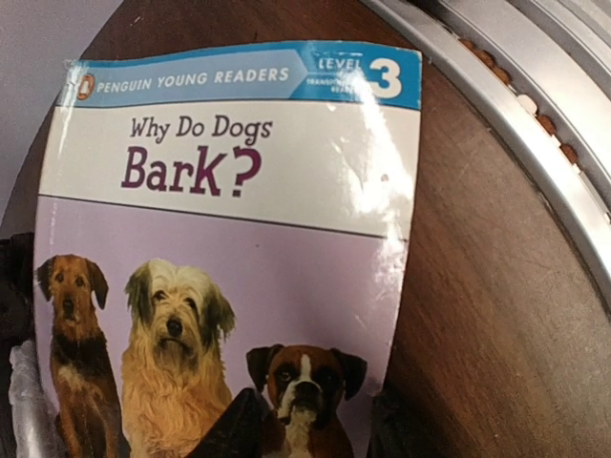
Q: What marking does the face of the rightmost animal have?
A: It has a white stripe running down the middle of its face.
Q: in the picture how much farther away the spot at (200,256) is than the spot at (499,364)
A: 2.2 cm
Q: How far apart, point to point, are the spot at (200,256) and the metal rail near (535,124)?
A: 11.6 cm
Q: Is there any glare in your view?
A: Yes, on the glossy cover's right side.
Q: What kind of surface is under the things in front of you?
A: It is a brown surface that looks like wood.
